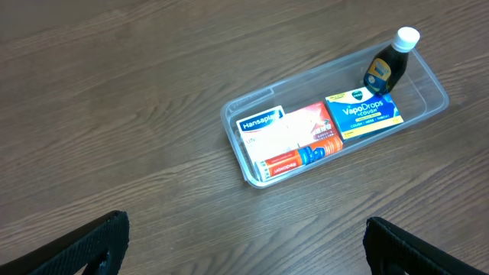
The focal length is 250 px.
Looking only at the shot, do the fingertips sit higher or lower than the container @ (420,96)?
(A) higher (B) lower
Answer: (B) lower
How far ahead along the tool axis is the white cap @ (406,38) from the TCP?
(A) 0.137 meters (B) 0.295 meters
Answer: (B) 0.295 meters
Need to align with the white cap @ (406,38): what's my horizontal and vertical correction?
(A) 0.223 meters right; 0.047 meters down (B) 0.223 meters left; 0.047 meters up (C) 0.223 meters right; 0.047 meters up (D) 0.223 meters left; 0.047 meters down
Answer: (C) 0.223 meters right; 0.047 meters up
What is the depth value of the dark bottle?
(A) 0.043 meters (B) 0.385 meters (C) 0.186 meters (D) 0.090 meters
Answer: (B) 0.385 meters
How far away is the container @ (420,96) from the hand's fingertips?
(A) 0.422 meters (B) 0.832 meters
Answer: (A) 0.422 meters
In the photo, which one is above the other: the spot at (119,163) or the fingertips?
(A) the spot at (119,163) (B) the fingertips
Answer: (A) the spot at (119,163)
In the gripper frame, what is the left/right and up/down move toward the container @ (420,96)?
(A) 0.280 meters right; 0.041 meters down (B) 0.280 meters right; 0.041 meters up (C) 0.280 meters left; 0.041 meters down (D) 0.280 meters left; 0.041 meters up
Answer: (A) 0.280 meters right; 0.041 meters down
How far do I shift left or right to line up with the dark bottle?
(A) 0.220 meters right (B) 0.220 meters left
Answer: (A) 0.220 meters right
